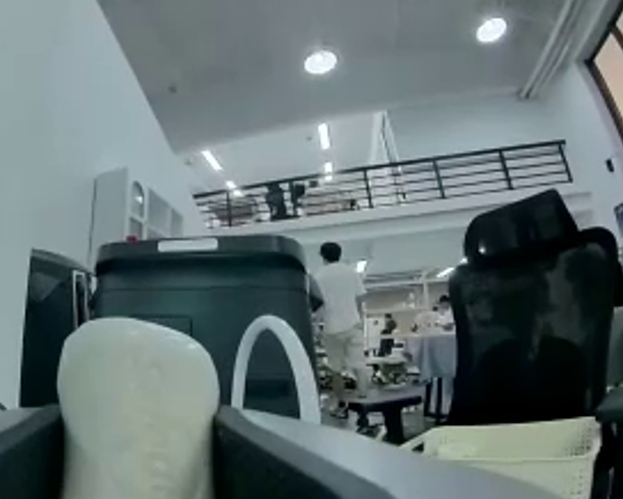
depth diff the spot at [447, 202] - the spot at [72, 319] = 5.3 m
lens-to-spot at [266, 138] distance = 6.7 m
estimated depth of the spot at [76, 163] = 1.7 m
